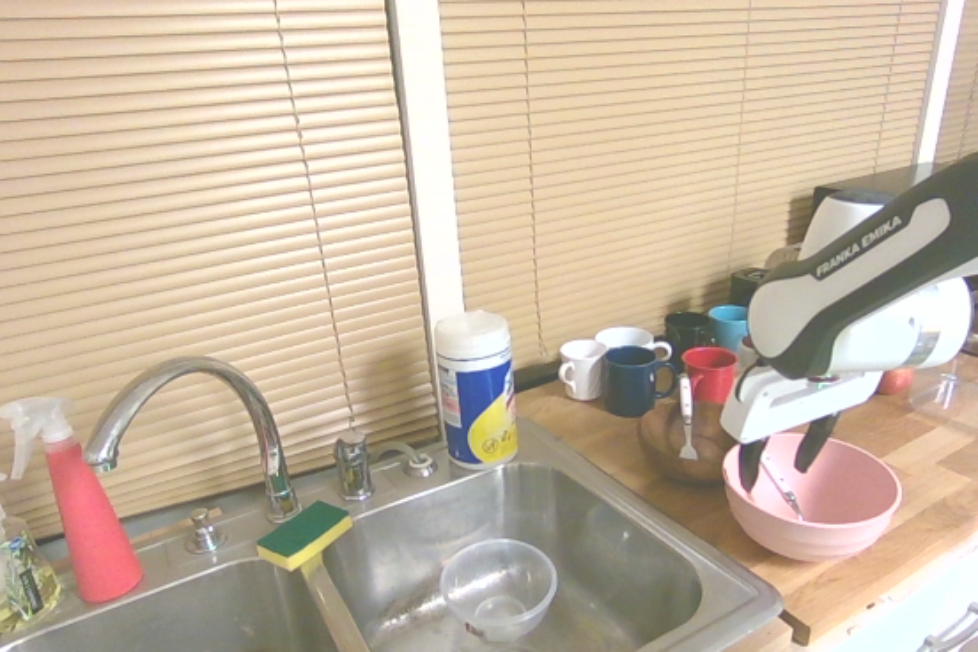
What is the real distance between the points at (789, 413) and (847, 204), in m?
0.23
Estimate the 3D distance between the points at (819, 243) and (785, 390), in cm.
15.4
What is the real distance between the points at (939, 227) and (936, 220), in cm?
0.5
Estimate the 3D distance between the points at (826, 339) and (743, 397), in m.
0.17
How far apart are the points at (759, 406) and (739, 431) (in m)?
0.03
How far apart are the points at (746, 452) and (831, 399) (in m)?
0.11
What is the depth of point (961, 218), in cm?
43.2
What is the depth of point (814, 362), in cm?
56.1
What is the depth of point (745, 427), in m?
0.72
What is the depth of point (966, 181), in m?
0.43
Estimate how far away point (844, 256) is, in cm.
51.6
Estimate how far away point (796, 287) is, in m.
0.56
